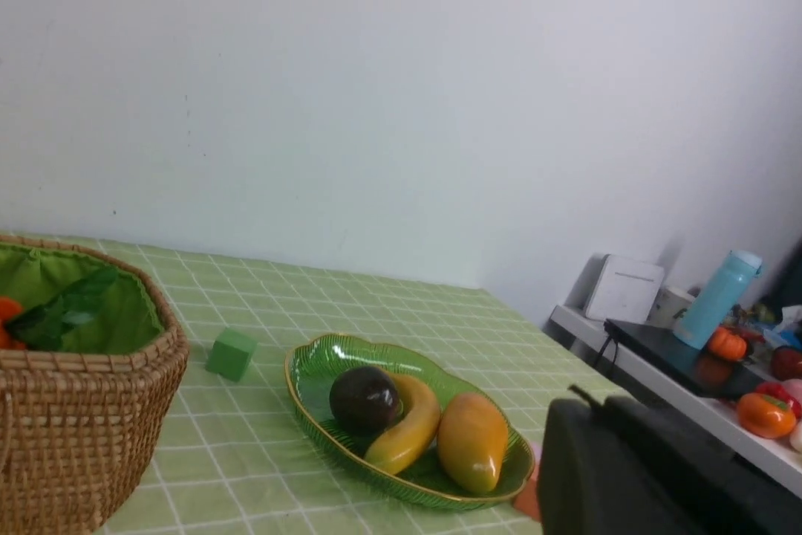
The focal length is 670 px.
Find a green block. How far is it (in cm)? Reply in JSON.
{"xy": [229, 359], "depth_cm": 60.2}
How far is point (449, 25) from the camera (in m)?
0.868
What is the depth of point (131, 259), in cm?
76.5
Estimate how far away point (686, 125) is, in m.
1.194
